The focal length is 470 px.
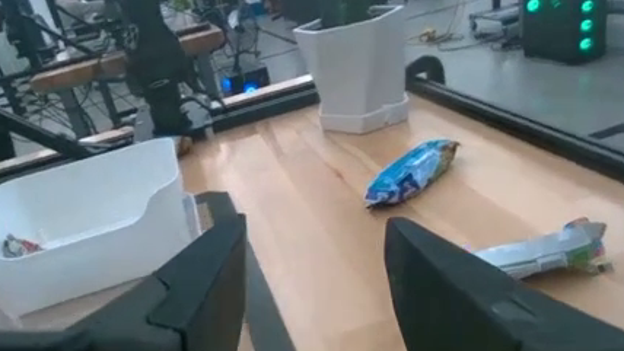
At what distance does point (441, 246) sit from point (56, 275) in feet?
1.271

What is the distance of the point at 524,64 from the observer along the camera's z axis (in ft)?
12.247

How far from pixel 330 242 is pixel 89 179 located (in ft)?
0.897

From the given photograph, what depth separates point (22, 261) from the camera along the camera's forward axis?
0.367 metres

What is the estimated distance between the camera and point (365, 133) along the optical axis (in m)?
0.630

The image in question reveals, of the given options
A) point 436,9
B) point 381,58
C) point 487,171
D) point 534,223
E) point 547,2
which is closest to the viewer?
point 534,223

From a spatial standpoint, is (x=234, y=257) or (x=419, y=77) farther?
(x=419, y=77)

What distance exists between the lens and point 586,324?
2.52 inches

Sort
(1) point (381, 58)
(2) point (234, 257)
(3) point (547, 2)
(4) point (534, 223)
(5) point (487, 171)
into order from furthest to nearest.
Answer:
1. (3) point (547, 2)
2. (1) point (381, 58)
3. (5) point (487, 171)
4. (4) point (534, 223)
5. (2) point (234, 257)

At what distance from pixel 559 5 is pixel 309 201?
12.351 ft

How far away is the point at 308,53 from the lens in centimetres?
60.9

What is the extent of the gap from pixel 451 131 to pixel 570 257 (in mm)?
283

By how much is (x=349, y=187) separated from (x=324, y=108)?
0.600 feet

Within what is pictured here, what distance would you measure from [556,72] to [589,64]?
0.228 meters

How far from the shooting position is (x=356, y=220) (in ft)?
1.456

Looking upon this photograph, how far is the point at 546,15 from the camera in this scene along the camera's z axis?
3.659 metres

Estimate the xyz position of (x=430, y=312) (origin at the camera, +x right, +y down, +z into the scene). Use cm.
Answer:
(2.1, 2.4, 8.4)

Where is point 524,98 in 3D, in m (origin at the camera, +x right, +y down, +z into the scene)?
(1.379, -0.509, 3.162)

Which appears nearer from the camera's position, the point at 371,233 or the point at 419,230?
the point at 419,230

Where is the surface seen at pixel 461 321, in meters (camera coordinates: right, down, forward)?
(0.023, 0.022, 0.074)

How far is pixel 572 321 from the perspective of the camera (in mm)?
64

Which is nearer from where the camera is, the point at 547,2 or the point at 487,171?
the point at 487,171

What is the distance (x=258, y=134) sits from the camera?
2.314 ft
